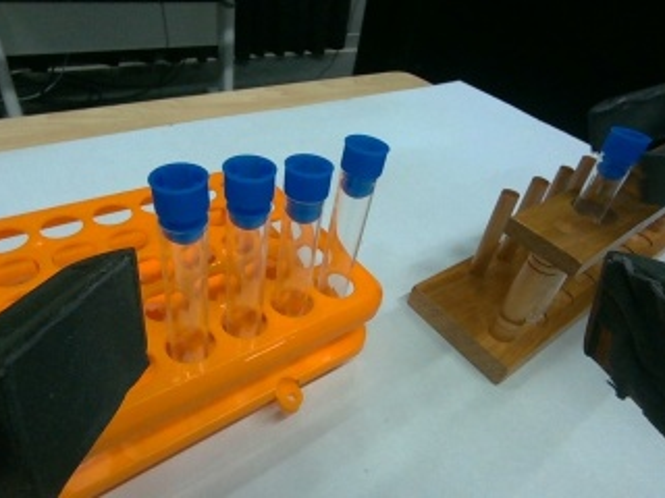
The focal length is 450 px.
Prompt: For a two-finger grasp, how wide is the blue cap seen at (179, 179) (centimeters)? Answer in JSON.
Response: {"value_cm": 1.4}

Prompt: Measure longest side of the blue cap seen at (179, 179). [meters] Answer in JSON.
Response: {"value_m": 0.023}

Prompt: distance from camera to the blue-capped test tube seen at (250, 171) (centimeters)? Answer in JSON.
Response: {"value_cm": 14.0}

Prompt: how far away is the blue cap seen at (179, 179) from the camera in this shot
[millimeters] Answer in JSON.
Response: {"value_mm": 128}

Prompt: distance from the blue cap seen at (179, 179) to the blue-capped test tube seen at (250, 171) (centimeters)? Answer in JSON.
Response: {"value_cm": 2.2}

